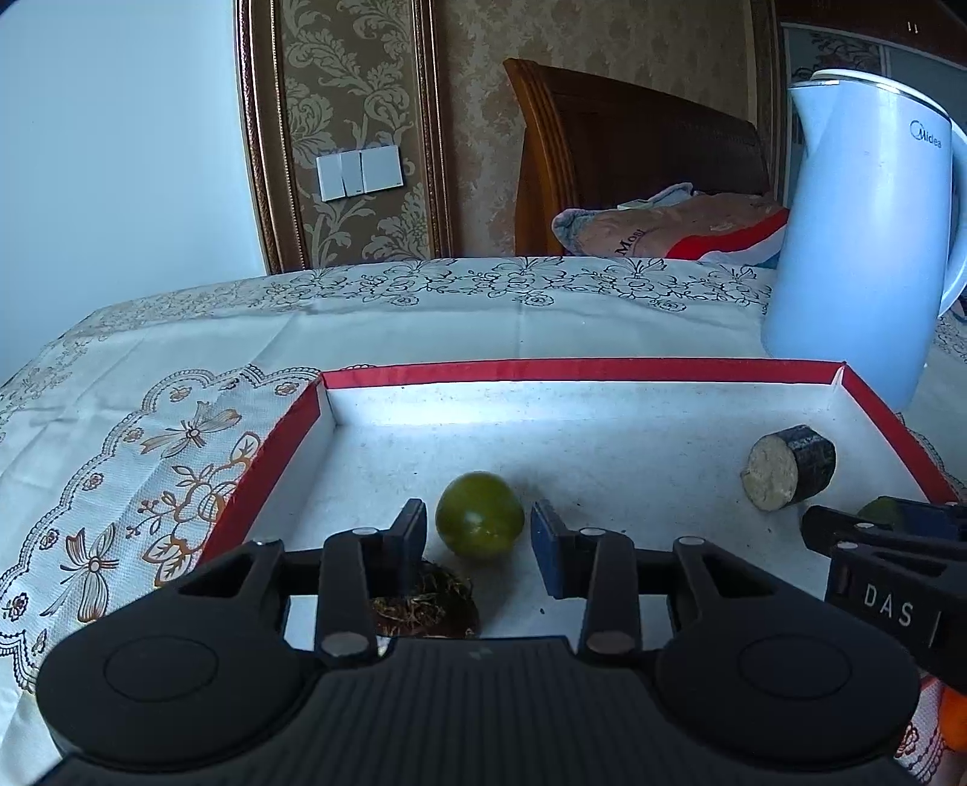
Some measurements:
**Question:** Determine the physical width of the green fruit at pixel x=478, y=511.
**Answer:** approximately 3.0 centimetres

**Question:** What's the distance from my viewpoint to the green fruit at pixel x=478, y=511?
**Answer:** approximately 15.1 centimetres

